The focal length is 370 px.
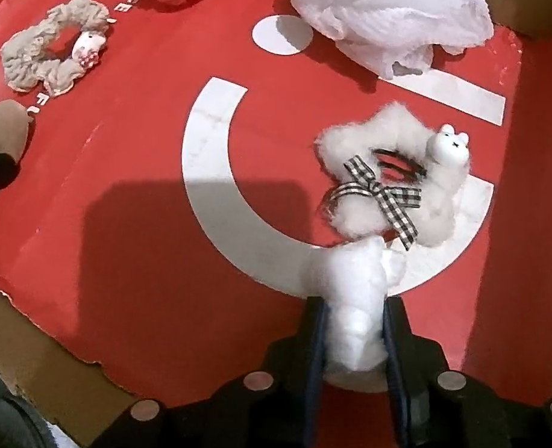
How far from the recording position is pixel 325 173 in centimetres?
14.7

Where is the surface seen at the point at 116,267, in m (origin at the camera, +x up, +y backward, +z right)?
(-0.017, -0.140, -0.065)

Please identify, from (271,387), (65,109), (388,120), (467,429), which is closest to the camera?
(467,429)

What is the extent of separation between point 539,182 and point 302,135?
10.4cm

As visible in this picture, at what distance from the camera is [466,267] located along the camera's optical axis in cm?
13.0

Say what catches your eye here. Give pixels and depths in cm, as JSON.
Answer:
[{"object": "checked bow", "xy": [396, 193], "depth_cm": 12.6}, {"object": "small white fluffy tuft", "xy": [354, 301], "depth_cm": 11.0}]

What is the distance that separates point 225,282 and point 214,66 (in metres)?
0.105

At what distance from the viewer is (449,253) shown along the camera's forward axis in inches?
5.20

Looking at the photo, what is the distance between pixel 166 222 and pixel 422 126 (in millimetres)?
110

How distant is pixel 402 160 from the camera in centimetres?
13.5

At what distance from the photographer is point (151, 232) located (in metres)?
0.144

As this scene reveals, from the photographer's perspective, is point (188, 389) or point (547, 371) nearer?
point (547, 371)

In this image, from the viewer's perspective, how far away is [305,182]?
147mm

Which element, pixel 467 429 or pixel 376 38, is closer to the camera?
pixel 467 429

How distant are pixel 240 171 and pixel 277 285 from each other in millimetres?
49

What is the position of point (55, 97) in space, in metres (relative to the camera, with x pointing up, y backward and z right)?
(0.068, -0.177, -0.129)

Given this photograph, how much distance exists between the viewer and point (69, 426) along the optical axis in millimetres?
86

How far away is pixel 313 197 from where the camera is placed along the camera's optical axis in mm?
144
